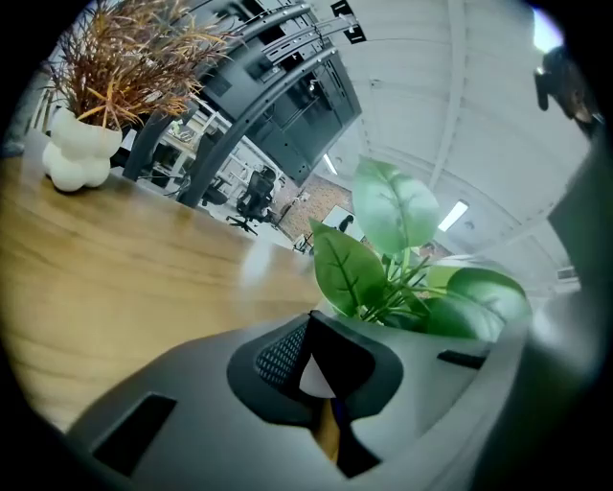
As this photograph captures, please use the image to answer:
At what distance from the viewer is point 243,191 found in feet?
8.764

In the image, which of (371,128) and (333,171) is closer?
(371,128)

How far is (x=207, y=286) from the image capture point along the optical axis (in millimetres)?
146

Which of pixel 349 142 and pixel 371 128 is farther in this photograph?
pixel 349 142

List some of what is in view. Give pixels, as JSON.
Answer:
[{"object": "green leaves", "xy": [354, 274]}]

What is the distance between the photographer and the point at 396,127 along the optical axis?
1.653m

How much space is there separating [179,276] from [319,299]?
0.923 ft

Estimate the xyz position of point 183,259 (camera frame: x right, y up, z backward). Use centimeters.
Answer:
(-15.4, -1.9, -14.7)

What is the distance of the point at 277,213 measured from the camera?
13.668 feet

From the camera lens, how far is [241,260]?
0.816 ft

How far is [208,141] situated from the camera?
1200 millimetres

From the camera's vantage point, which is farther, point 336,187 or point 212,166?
point 336,187

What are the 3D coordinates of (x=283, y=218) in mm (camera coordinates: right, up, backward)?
(-690, 780, -4198)

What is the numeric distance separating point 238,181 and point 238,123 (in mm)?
2605

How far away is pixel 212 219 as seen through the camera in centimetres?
29.5

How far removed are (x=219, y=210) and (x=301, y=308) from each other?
2588mm

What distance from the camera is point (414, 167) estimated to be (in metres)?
2.066

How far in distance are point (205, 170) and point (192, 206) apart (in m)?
0.119
